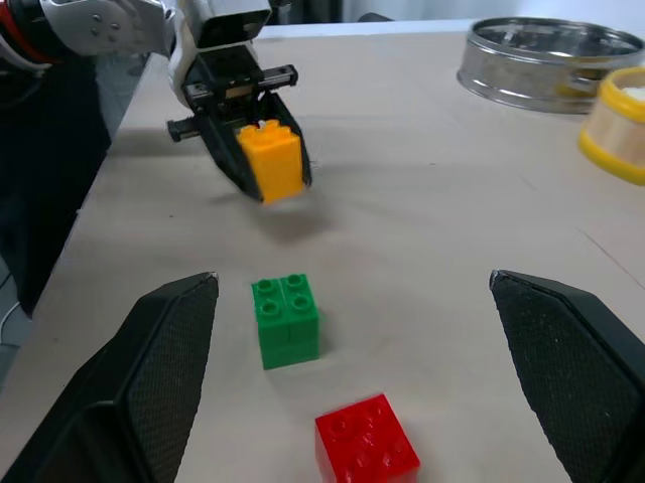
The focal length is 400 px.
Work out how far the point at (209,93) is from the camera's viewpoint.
around 0.264 m
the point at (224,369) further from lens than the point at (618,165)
nope
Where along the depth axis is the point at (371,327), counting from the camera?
around 0.226 m
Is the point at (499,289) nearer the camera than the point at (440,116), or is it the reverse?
the point at (499,289)
